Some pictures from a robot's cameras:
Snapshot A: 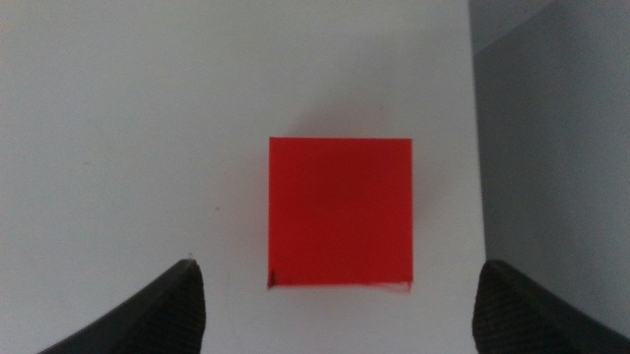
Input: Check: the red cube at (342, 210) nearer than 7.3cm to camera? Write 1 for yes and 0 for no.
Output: 0
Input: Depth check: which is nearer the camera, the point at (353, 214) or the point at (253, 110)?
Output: the point at (353, 214)
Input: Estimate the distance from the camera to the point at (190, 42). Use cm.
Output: 19.8cm
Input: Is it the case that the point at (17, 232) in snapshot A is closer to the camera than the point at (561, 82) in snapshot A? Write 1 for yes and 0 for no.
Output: 1
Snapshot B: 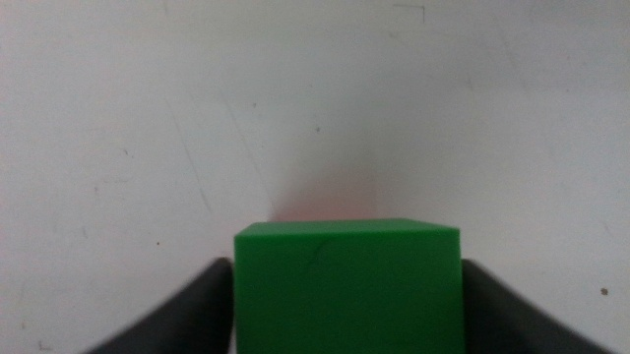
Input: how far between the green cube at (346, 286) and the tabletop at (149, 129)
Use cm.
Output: 12.8cm
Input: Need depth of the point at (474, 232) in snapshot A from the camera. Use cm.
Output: 20.8cm
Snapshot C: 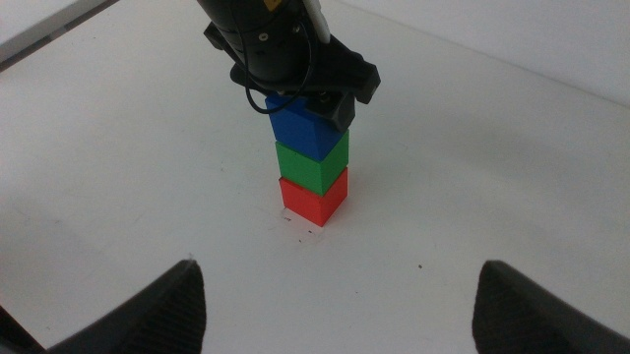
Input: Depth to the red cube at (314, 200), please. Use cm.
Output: 43.8cm
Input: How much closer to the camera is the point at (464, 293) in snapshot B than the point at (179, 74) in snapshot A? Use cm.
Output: 9.4cm
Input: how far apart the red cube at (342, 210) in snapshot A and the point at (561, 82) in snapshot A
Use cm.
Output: 30.8cm
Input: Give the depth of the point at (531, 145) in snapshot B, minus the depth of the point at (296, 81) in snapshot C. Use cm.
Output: -9.8cm
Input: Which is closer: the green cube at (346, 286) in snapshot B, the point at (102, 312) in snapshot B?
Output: the green cube at (346, 286) in snapshot B
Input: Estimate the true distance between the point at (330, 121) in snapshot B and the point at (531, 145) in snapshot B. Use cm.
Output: 9.3cm
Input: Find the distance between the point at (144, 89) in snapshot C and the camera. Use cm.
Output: 60.7cm
